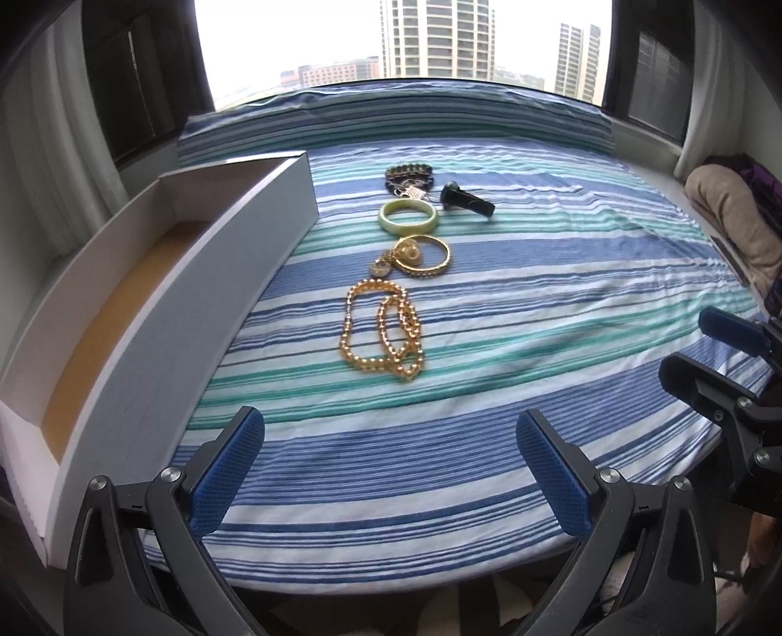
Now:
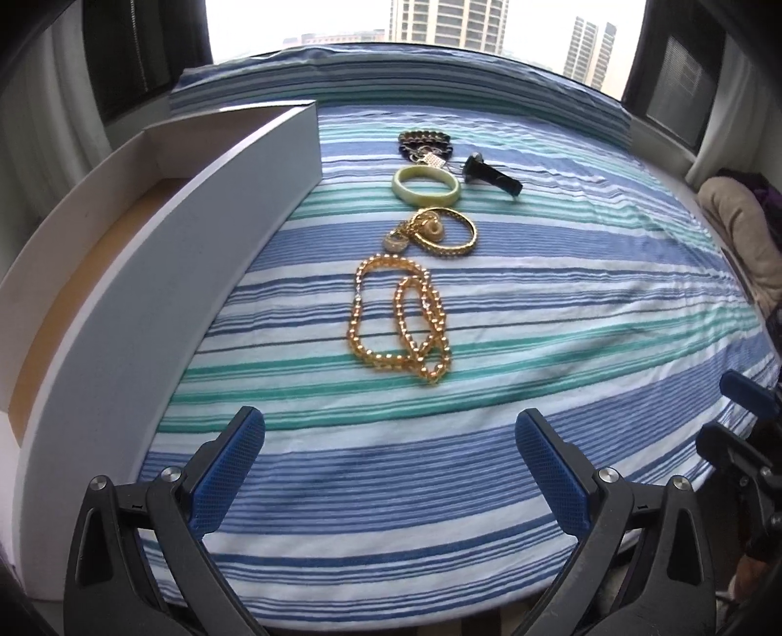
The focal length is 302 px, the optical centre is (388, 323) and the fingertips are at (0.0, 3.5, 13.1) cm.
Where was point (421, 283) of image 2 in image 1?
[399, 301]
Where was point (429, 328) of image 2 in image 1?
[405, 336]
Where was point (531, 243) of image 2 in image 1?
[502, 257]
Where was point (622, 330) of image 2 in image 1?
[590, 325]
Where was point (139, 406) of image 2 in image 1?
[171, 410]
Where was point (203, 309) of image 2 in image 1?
[223, 332]
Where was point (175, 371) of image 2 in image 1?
[201, 382]
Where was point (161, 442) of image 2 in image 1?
[190, 437]
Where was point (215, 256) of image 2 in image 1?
[232, 288]
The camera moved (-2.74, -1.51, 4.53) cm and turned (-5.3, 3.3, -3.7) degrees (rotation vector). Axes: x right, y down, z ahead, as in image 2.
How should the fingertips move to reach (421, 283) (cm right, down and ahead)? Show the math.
Same point in image 1: (399, 301)
Lens distortion: small
Without the rotation = (399, 301) rotated by (5.3, -3.3, 3.7) degrees = (384, 273)
Disparity in x = 384 - 421 = -37 px
Pixels from centre = 384 - 388 = -4 px
Depth = (focal length · move right - pixels from centre · move ahead) / disparity = (302 · (-2.74) - (-4) · 4.53) / (-37) = (-827.48 - (-18.12)) / (-37) = -809.36 / (-37) = 21.9 cm
Right of the camera = (x - centre x) · depth / focal length = (421 - 388) · 21.9 / 302 = 2.4 cm
Down from the camera = (y - centre y) · depth / focal length = (283 - 323) · 21.9 / 302 = -2.9 cm
Offset = (right, down, depth) - fingertips = (2.4, -2.9, 21.9) - (0.0, 3.5, 13.1) = (2.4, -6.4, 8.8) cm
Would closing now pinch that exact spot? no
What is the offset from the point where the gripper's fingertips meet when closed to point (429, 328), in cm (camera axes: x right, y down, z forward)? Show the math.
Same point in image 1: (405, 336)
Lens distortion: small
Without the rotation = (405, 336) rotated by (5.3, -3.3, 3.7) degrees = (388, 309)
Disparity in x = 388 - 429 = -41 px
Pixels from centre = 388 - 388 = 0 px
Depth = (focal length · move right - pixels from centre · move ahead) / disparity = (302 · (-2.74) - 0 · 4.53) / (-41) = (-827.48 - 0) / (-41) = -827.48 / (-41) = 20.2 cm
Right of the camera = (x - centre x) · depth / focal length = (429 - 388) · 20.2 / 302 = 2.7 cm
Down from the camera = (y - centre y) · depth / focal length = (328 - 323) · 20.2 / 302 = 0.3 cm
Offset = (right, down, depth) - fingertips = (2.7, 0.3, 20.2) - (0.0, 3.5, 13.1) = (2.7, -3.2, 7.1) cm
Would closing now pinch that exact spot? no
